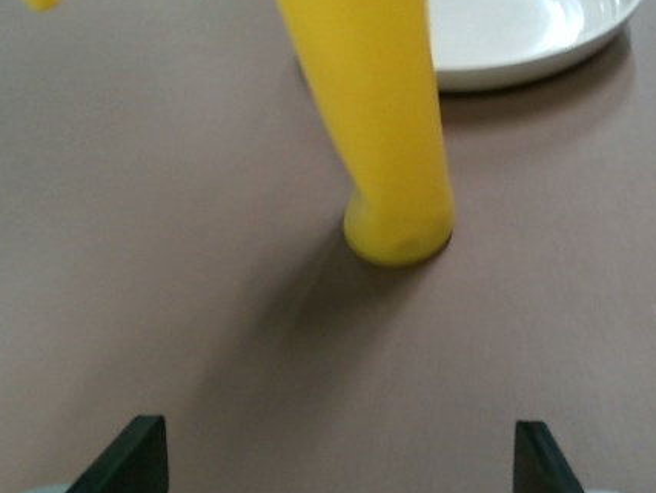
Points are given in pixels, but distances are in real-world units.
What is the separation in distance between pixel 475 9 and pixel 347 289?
21.7 cm

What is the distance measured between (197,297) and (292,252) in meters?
0.04

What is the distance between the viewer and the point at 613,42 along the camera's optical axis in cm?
30.9

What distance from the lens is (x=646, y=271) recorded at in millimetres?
205

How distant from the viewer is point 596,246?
0.710ft

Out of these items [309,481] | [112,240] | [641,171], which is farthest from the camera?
[112,240]

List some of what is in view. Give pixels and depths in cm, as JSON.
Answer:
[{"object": "yellow bottle", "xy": [358, 59], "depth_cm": 16.7}]

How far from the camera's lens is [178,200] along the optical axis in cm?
28.3

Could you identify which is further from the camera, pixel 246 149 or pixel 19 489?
pixel 246 149

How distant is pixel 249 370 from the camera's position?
0.691 ft

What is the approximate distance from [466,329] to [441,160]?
0.06 metres

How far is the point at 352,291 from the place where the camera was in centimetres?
22.6

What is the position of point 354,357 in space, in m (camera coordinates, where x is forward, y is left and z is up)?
(0.205, -0.009, -0.038)

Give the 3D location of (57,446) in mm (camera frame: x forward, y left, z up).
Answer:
(205, 88, -65)

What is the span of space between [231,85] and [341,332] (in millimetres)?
194

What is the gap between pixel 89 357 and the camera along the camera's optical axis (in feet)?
0.75

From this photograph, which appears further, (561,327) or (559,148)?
(559,148)

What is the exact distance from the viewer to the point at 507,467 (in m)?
0.17
